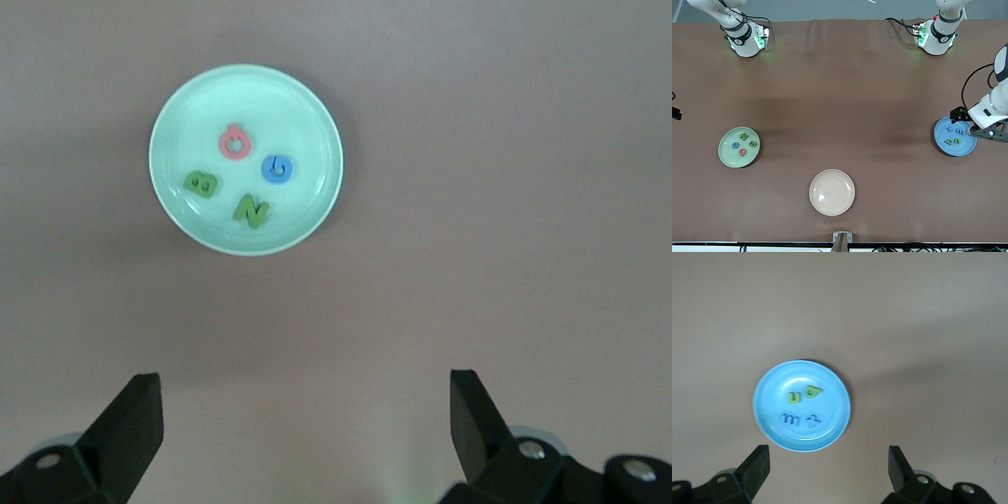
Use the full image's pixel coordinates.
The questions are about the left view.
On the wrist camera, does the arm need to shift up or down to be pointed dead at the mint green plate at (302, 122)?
Up, as the camera sees it.
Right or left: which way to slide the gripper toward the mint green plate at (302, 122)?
Left.
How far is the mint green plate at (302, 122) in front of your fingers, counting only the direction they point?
Still 14.4 inches.
